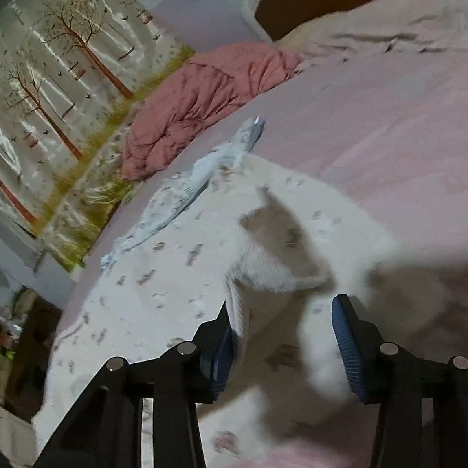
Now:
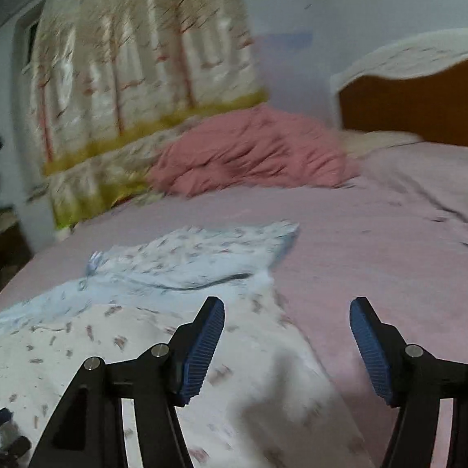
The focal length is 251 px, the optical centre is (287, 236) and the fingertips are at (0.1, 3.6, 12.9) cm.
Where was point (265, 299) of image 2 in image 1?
[248, 165]
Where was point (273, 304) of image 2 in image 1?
[257, 163]
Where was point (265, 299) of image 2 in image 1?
[248, 165]
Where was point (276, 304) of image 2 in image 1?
[260, 162]
